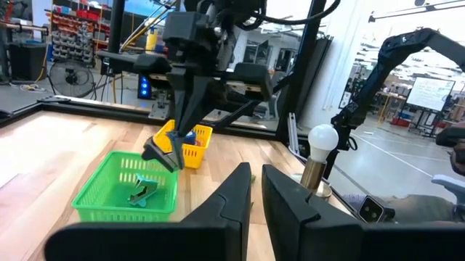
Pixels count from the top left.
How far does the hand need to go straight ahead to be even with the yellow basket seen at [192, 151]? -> Estimated 39.2 cm.
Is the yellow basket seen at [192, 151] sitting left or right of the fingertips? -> That's left.
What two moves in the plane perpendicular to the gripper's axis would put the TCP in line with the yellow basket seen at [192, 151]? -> It's 10.6 cm left and 16.9 cm down.
